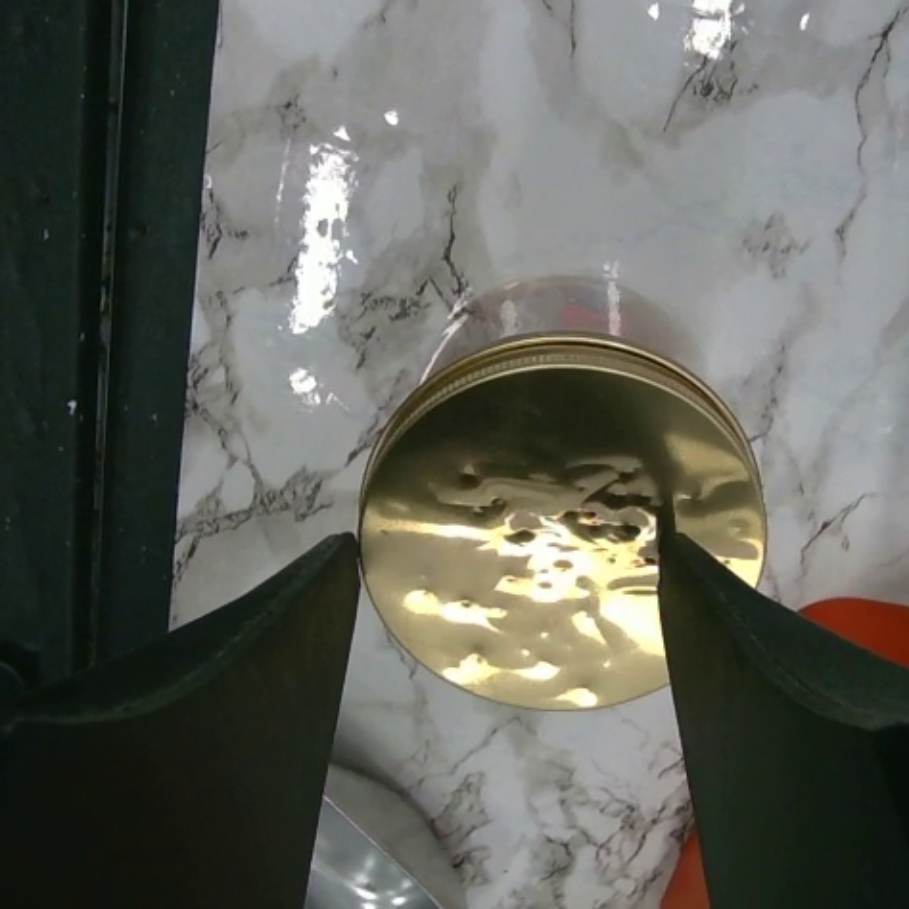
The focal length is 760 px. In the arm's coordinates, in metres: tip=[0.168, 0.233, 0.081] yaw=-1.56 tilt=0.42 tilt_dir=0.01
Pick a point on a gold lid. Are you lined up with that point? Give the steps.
Gold lid: at (518, 478)
Going straight down, the gripper lands at: (507, 552)
Offset right in the picture: about 0.002 m
Offset up in the picture: about 0.016 m
Picture right, in the arm's axes = (cos(yaw), sin(yaw)) = (cos(-1.56), sin(-1.56)) = (0.011, -1.000)
Picture up, in the arm's axes = (-sin(yaw), cos(yaw)) = (1.000, 0.011)
Move = offset right * picture right + offset up * picture up = 0.002 * (0.011, -1.000) + 0.016 * (1.000, 0.011) = (0.016, -0.002) m
Goal = tip + move = (0.168, 0.233) + (0.016, -0.002) = (0.184, 0.231) m
Length of the move = sqrt(0.016^2 + (-0.002)^2) = 0.016 m
Lined up (within 0.02 m)? 0.016 < 0.02, so yes
